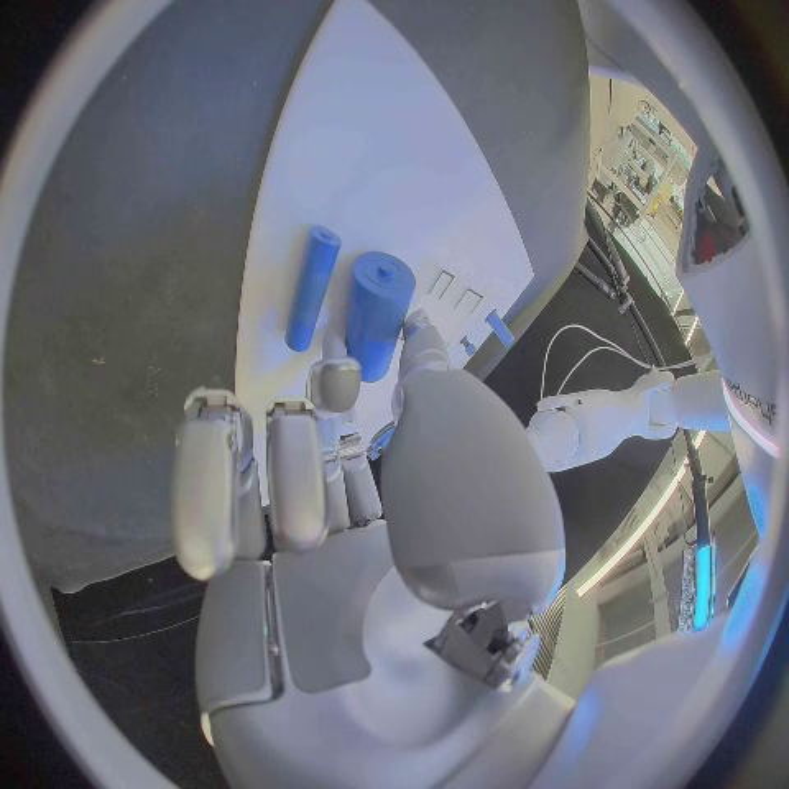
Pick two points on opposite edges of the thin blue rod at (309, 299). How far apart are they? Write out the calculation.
Real size ≈ 5.0 cm
Opposite edges: (297, 351), (326, 230)
Size in pixels = sqrt((326 - 297)^2 + (351 - 230)^2) = 124 px
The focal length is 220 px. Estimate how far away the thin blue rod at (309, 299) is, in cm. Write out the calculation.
Distance = focal length * real size / size in pixels = 220 * 5.0 / 124 = 8.9 cm
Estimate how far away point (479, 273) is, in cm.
19.5
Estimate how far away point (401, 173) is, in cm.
8.7
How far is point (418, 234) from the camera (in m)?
0.121
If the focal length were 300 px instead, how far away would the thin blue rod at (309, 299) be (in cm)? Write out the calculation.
Distance = focal length * real size / size in pixels = 300 * 5.0 / 124 = 12.1 cm
